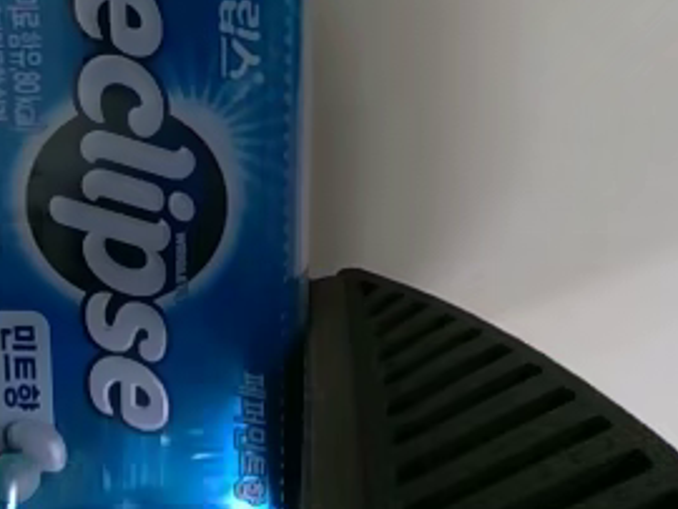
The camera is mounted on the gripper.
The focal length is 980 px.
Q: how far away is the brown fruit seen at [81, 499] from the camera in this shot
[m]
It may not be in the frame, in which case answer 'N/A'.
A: N/A
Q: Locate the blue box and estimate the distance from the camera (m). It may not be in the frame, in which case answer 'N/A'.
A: [129, 186], 0.102 m
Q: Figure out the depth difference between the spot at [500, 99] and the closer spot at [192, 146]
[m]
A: 0.025 m
